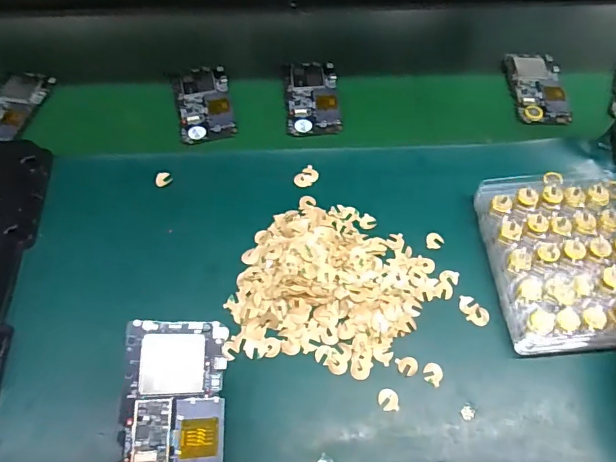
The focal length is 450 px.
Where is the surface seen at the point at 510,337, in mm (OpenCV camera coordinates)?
(185, 97, 389)

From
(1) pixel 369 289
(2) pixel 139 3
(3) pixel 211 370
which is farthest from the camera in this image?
(2) pixel 139 3

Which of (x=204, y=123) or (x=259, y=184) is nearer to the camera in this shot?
(x=259, y=184)

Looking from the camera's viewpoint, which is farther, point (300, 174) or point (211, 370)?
point (300, 174)

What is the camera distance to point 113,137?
54.2 centimetres

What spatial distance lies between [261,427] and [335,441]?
0.062 m

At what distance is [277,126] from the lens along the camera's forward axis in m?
0.547

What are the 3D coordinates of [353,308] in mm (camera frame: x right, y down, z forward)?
(43, 73, 407)

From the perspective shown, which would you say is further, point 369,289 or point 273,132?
point 273,132

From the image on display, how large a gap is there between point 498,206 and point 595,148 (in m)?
0.160

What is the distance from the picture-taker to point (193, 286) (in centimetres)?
43.3

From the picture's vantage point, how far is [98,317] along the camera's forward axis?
0.409 m

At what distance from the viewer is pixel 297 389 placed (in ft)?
1.252

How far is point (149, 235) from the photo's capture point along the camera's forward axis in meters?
0.461

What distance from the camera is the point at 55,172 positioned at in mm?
507

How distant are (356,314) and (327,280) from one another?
4.2 cm

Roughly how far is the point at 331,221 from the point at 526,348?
0.220 m

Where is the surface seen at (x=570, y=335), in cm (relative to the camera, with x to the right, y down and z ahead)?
(22.8, 9.1, 36.7)

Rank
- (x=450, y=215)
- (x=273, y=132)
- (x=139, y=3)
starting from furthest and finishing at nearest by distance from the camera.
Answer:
(x=139, y=3), (x=273, y=132), (x=450, y=215)

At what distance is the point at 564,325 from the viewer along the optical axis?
14.55 inches

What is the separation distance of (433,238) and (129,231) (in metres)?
0.306

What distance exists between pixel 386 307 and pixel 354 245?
71 millimetres

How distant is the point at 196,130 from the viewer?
1.804 ft
